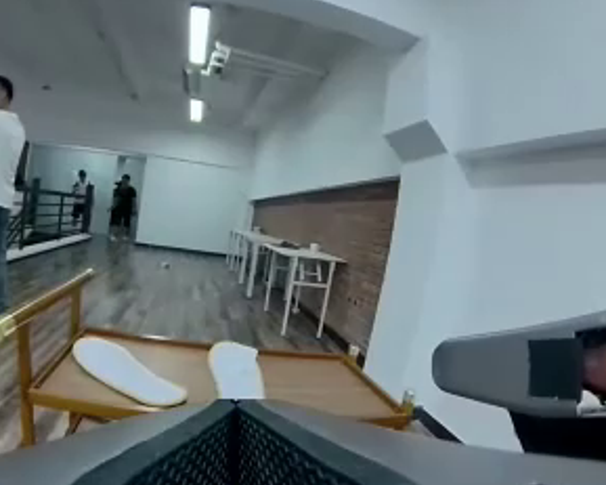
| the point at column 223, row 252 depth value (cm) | 594 |
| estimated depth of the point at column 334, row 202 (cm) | 330 |
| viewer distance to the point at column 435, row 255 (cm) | 165 |
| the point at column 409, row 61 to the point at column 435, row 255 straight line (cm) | 109 |
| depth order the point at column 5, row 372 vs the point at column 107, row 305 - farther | point at column 107, row 305 |
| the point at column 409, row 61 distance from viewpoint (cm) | 172 |
